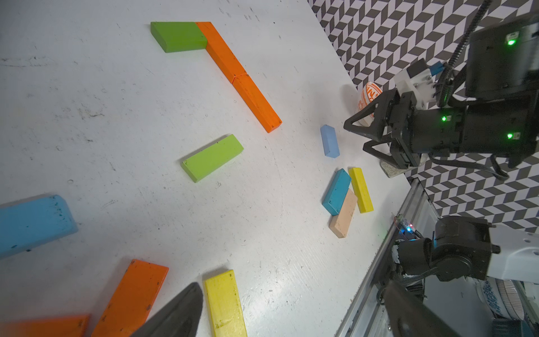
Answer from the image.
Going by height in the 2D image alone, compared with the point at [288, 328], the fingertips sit higher.
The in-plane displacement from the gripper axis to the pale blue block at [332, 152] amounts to 9 centimetres to the right and 4 centimetres down.
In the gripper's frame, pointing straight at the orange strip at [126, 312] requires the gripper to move down.
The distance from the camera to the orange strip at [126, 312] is 15 centimetres.
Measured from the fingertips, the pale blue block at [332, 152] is 31 centimetres away.
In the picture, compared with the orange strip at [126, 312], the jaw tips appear higher.
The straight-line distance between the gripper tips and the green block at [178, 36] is 31 centimetres.
